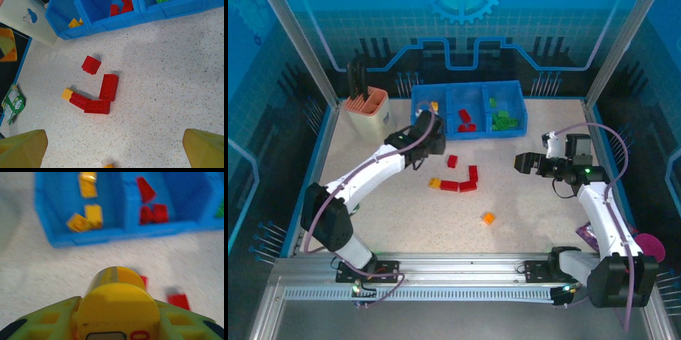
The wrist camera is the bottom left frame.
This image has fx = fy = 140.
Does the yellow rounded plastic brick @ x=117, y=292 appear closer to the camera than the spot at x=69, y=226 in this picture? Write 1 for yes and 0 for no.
1
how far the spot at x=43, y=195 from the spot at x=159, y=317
Straight line: 23 cm.
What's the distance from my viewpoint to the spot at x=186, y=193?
The depth is 29 cm.
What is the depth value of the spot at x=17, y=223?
Maybe 30 cm.
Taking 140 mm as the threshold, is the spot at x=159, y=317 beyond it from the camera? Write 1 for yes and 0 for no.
0
